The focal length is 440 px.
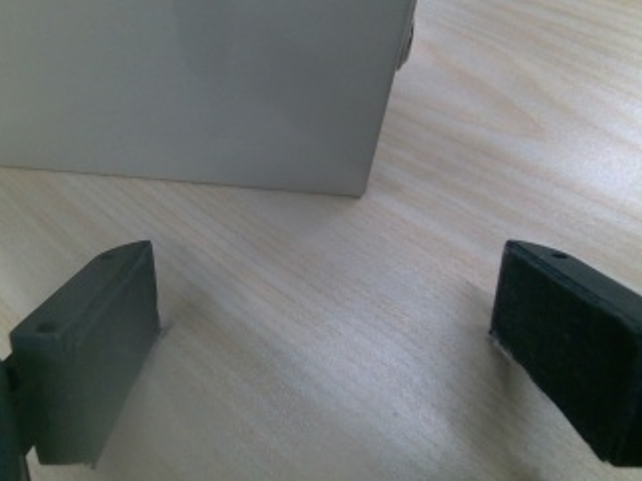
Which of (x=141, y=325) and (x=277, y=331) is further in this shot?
(x=277, y=331)

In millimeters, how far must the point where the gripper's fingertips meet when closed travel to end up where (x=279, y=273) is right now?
11

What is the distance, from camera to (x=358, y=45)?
9.4 centimetres

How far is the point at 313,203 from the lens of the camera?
4.94 inches

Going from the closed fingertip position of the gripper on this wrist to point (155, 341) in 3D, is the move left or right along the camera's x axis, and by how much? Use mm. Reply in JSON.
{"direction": "left", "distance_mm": 40}

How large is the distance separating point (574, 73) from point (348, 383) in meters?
0.14

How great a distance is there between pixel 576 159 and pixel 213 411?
5.02 inches

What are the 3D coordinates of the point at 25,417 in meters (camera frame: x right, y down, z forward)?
(-0.042, 0.025, 0.058)

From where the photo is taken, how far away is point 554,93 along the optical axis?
6.01 inches

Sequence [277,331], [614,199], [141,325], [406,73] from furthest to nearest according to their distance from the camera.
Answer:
1. [406,73]
2. [614,199]
3. [277,331]
4. [141,325]

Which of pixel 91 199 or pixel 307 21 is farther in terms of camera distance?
pixel 91 199

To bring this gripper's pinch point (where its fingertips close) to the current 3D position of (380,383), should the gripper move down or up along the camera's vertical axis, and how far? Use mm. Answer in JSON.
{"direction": "down", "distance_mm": 27}

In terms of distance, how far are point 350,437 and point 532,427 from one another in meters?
0.04

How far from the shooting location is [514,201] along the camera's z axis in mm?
130

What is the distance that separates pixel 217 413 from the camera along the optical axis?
97 mm

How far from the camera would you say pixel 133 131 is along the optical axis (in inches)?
4.49

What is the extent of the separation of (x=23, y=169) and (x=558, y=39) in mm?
190

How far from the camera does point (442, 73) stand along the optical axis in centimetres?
15.4

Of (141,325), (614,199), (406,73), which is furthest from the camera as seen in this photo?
(406,73)

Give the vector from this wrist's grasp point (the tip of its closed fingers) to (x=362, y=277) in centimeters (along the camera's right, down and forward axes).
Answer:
(1.1, 0.3, 0.3)

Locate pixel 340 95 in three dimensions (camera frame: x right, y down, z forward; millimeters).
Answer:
(4, -34, 103)

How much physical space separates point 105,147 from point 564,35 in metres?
0.17

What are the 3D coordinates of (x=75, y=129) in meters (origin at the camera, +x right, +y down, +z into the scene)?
(-0.068, -0.031, 0.114)

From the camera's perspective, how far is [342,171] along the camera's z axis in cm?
12.1

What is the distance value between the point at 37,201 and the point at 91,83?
41 millimetres

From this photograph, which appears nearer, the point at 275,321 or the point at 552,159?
the point at 275,321

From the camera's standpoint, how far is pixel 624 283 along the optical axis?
119 mm
